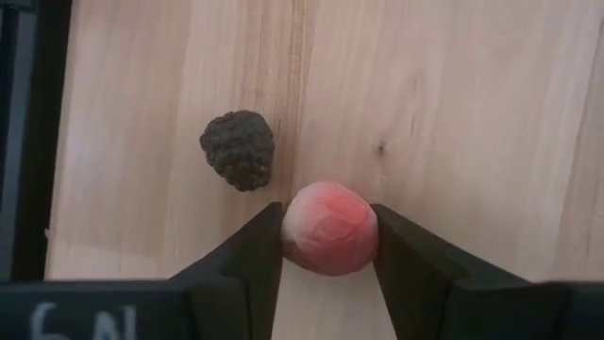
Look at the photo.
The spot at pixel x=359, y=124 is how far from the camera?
10.7cm
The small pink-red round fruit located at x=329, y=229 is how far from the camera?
8.4cm
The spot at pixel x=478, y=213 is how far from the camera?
10.4cm
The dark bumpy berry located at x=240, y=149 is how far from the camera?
9.1cm
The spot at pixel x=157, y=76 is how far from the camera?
11.2cm
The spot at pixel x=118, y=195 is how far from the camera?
11.4cm
